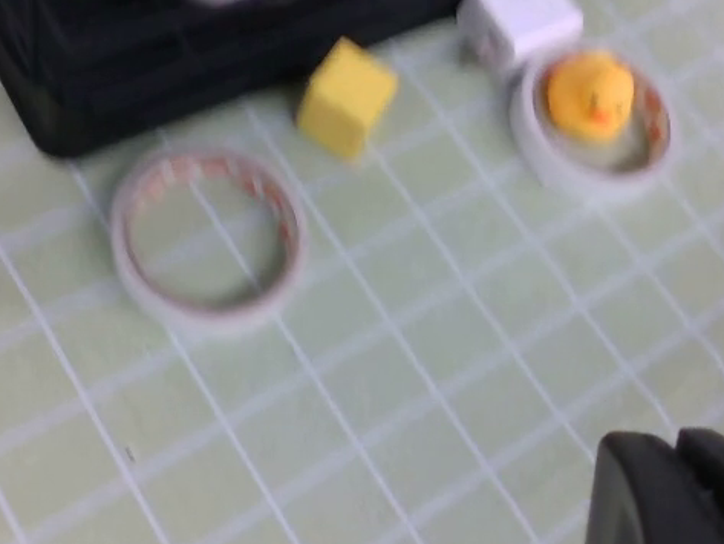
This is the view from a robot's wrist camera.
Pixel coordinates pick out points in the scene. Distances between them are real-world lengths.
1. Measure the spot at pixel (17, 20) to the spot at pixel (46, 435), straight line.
7.6 inches.
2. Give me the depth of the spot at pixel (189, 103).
18.2 inches.
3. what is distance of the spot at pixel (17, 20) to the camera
16.9 inches.
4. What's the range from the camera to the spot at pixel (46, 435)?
15.5 inches.
